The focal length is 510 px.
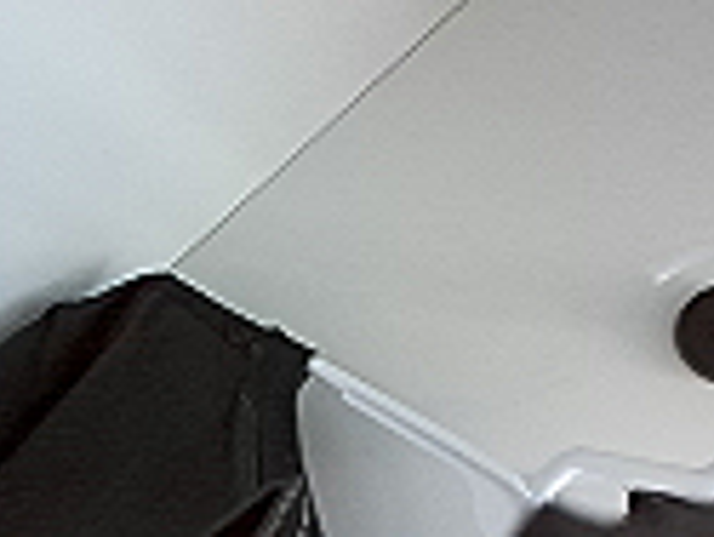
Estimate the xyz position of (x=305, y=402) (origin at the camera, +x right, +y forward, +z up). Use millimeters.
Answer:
(-24, 237, -62)

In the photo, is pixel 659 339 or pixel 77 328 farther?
pixel 77 328

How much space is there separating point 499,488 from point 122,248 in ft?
0.90

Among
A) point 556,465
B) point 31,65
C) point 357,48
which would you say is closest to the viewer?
point 556,465

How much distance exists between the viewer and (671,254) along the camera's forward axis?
0.22 meters

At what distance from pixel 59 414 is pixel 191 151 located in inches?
6.96

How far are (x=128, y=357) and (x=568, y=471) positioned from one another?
22.9 cm

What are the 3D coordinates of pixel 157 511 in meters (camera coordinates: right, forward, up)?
(-0.091, 0.231, -0.110)

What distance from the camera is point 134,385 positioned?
10.76 inches

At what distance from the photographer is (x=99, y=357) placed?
0.963 feet

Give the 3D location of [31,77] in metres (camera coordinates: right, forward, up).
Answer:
(-0.170, 0.274, 0.100)

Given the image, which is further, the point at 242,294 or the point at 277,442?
the point at 242,294

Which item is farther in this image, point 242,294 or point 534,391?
point 242,294

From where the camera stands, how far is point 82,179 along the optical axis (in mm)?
310

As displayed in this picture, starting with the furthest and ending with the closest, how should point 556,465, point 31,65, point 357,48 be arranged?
point 357,48 → point 31,65 → point 556,465

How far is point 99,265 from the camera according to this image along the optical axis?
34.0 cm

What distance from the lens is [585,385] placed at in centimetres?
20.6

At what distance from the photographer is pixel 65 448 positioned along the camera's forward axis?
271 millimetres

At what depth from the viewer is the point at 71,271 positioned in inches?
12.96

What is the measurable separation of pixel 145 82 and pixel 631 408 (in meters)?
0.30

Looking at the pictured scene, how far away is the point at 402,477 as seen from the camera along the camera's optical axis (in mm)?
215

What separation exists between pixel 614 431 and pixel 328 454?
0.12m

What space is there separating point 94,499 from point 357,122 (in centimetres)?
28.1
